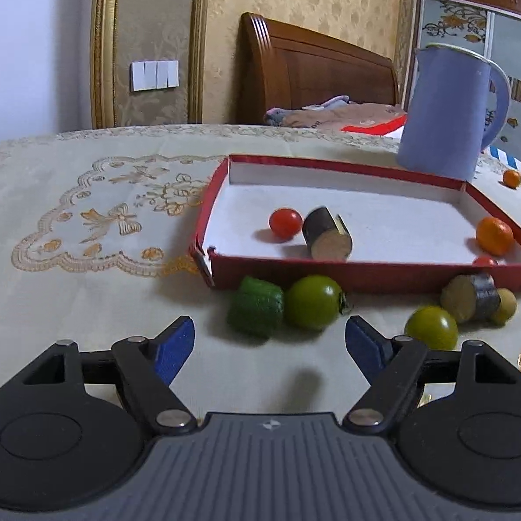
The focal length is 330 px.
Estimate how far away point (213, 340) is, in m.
0.182
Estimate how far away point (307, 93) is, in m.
1.424
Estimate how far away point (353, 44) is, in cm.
183.7
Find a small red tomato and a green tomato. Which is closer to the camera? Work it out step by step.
Small red tomato: at (284, 221), depth ≈ 27.4 cm
Green tomato: at (316, 300), depth ≈ 18.4 cm
Compare the depths: 18.4 < 27.4
Answer: green tomato
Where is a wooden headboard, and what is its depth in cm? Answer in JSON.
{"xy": [294, 67], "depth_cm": 131.6}
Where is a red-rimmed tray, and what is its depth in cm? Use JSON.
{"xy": [410, 225], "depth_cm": 32.5}
